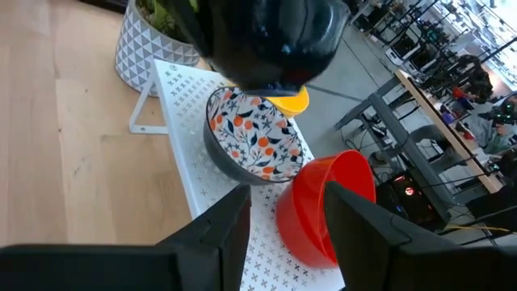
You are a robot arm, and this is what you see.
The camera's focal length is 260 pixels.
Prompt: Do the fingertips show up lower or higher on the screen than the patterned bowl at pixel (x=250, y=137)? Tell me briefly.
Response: The fingertips are lower in the image.

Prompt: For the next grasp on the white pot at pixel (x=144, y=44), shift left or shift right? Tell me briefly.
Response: Confirmed: left.

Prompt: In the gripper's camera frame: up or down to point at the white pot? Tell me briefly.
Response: The gripper should go up.

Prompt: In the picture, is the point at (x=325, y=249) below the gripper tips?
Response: Yes.

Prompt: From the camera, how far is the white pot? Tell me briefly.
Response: Around 39.0 cm.

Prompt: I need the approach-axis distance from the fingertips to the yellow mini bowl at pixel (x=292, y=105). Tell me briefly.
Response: Something like 27.3 cm.

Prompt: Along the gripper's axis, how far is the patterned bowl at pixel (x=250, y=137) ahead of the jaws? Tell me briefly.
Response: Around 20.9 cm to go.

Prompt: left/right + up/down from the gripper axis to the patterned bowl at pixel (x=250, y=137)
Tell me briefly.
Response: You'd move 2.3 cm left and 4.5 cm down.

